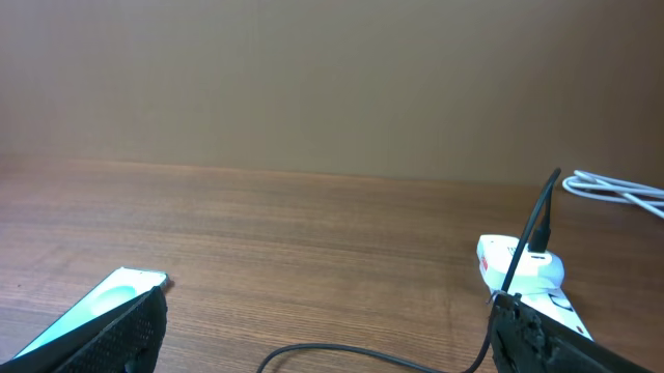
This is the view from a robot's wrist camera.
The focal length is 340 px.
the phone along-axis offset from the gripper tips (inches) ... 8
lateral correction for the phone ... left
